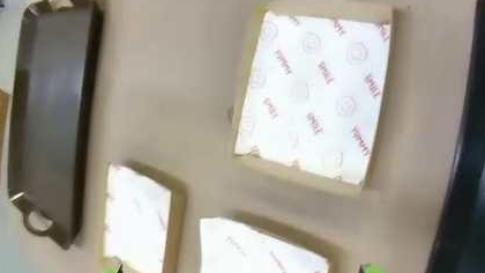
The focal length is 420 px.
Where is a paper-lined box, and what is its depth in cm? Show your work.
Pixel: (315, 53)
Endpoints: (294, 181), (325, 0)
Span in the image = √((325 − 294)² + (181 − 0)²) = 184 px
Real span ≈ 15.3 cm
Distance = focal length × real span / span in the image = 420 × 15.3 / 184 = 34.9 cm
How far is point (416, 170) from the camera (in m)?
0.30
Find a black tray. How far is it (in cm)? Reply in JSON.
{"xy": [59, 38], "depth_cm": 64.0}
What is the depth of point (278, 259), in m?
0.37
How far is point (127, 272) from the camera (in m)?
0.53
